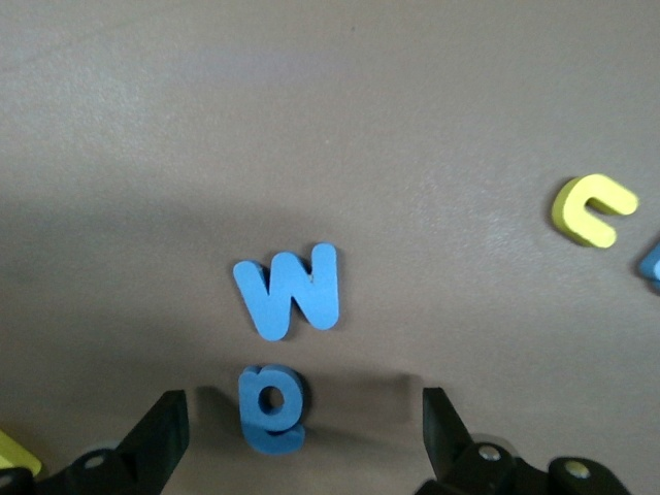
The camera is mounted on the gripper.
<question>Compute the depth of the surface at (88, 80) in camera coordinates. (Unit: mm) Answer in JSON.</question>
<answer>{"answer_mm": 150}</answer>
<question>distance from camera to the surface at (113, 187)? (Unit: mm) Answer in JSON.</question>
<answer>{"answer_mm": 152}</answer>
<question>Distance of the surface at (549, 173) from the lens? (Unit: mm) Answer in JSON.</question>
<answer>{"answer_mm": 153}</answer>
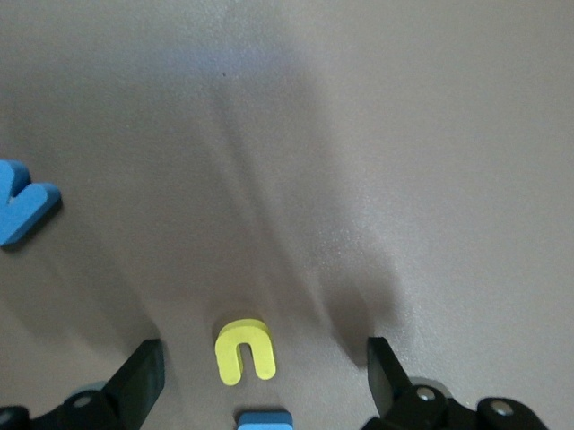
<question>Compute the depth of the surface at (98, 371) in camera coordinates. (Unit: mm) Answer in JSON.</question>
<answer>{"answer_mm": 145}</answer>
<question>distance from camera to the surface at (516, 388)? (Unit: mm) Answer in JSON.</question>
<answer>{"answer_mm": 153}</answer>
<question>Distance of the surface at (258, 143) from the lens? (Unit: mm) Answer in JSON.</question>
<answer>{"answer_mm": 139}</answer>
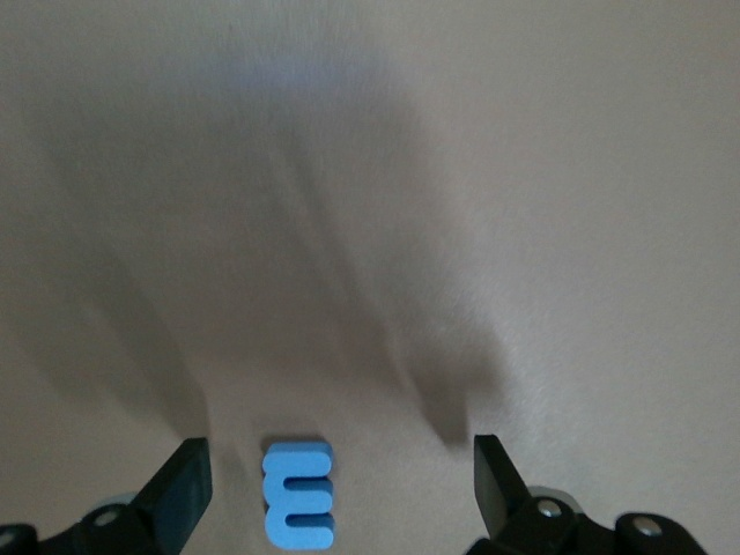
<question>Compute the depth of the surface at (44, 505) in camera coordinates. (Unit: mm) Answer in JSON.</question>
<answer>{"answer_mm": 162}</answer>
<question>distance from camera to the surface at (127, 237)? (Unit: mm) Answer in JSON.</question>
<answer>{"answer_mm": 152}</answer>
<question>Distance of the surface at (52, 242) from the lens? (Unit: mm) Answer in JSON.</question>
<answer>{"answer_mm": 152}</answer>
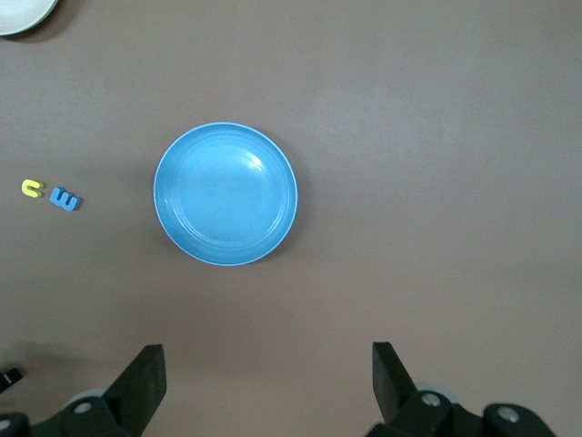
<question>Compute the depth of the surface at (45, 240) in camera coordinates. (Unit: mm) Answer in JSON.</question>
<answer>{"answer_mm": 525}</answer>
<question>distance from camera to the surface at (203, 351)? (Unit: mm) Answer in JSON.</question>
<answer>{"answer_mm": 554}</answer>
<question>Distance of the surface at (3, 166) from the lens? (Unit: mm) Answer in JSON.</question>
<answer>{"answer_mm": 504}</answer>
